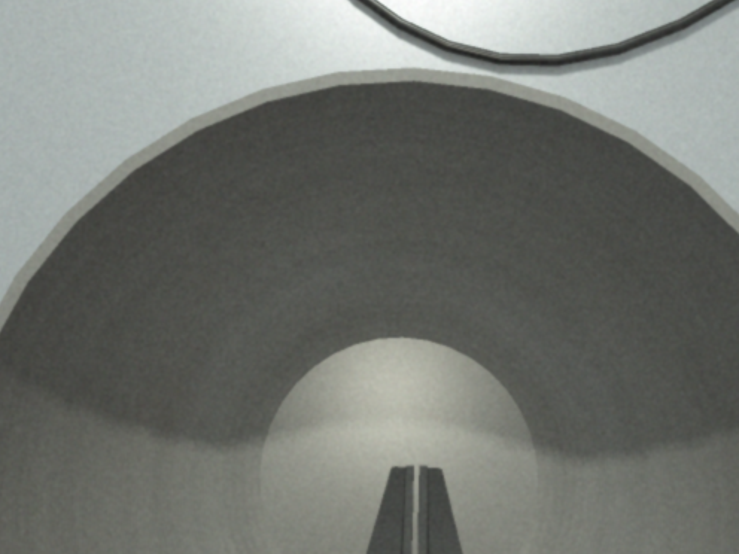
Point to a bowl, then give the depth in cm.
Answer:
(383, 335), 22.8 cm

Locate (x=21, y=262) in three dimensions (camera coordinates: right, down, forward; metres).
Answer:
(-0.103, -0.004, 0.238)

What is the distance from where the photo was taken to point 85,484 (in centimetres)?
19.8

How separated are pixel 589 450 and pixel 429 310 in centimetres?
5.9

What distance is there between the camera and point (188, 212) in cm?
19.2

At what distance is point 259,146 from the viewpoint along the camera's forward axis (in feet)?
0.609

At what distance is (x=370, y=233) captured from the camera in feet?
0.708

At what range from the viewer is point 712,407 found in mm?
193

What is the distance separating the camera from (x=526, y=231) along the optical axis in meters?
0.207

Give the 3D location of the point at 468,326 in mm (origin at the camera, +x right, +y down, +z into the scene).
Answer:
(28, 14, 226)

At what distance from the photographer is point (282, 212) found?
20.5cm

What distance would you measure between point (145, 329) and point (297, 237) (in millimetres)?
46

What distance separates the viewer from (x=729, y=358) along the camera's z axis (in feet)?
0.610
